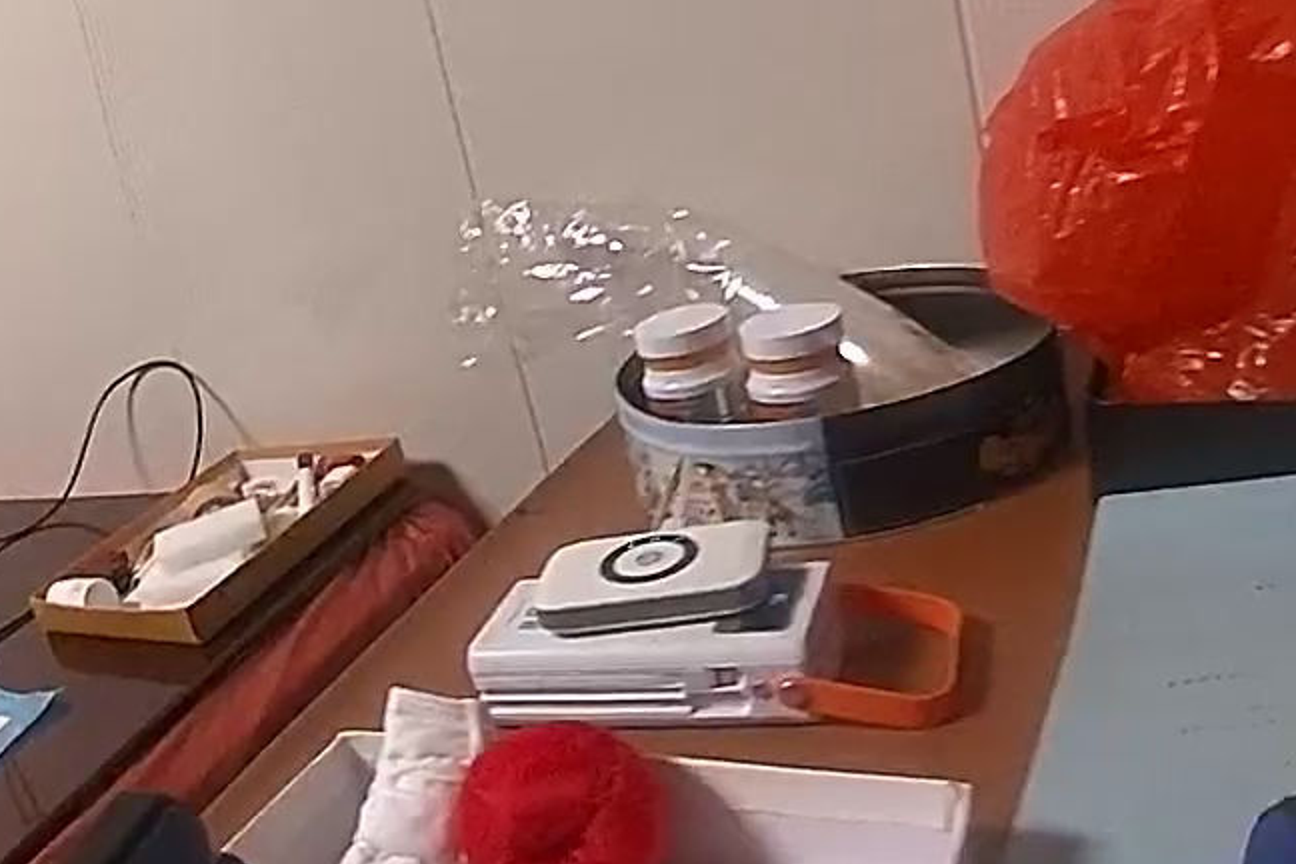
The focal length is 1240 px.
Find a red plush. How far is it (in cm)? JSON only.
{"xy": [557, 825], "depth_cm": 37.8}
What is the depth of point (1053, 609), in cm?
52.1
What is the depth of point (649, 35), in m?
0.837
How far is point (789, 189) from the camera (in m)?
0.849
